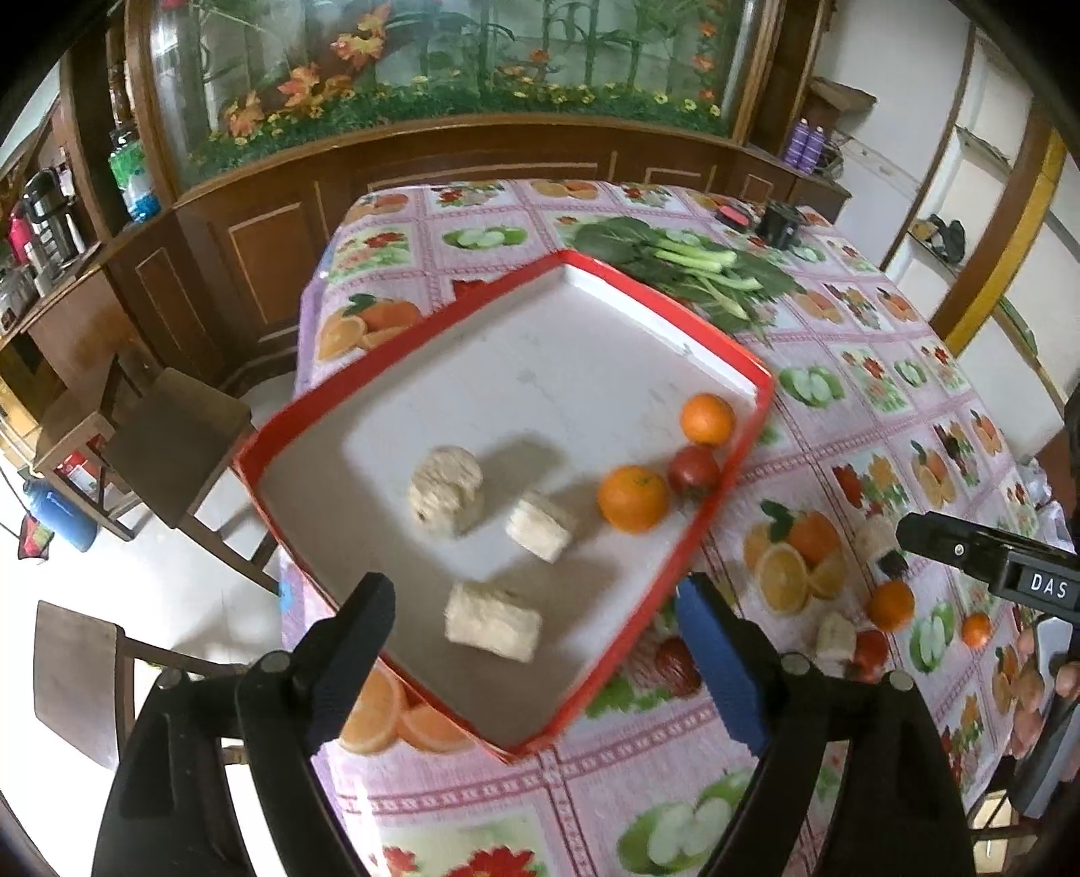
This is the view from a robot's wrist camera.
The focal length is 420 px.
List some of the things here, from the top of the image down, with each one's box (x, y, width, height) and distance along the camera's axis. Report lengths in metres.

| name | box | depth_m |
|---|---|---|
| red and white tray | [238, 251, 535, 509] | 0.270 |
| orange fruit | [680, 393, 56, 53] | 0.229 |
| red tomato | [668, 445, 52, 50] | 0.209 |
| white tofu block | [407, 446, 76, 92] | 0.179 |
| orange fruit | [597, 465, 71, 68] | 0.193 |
| white tofu block | [506, 491, 70, 72] | 0.184 |
| orange fruit | [786, 510, 54, 59] | 0.228 |
| orange fruit | [755, 543, 54, 72] | 0.212 |
| white tofu block | [445, 582, 97, 81] | 0.155 |
| white tofu block | [816, 612, 41, 50] | 0.170 |
| orange fruit | [339, 663, 66, 92] | 0.147 |
| orange fruit | [396, 703, 78, 51] | 0.152 |

